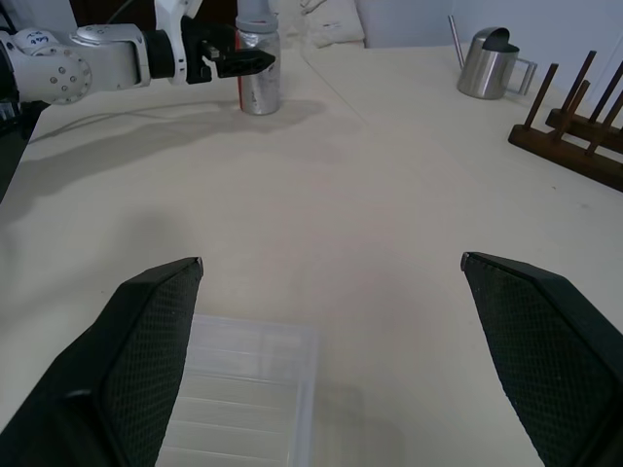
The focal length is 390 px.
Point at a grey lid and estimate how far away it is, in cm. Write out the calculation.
Position in the image: (256, 18)
Endpoints: (238, 16), (274, 16)
Span in pixels = 274 - 238 = 36 px
Physical span: about 4.3 cm
Distance = focal length * physical span / span in pixels = 390 * 4.3 / 36 = 46.6 cm
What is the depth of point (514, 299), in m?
0.080
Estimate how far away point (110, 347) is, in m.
0.061
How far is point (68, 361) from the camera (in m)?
0.059
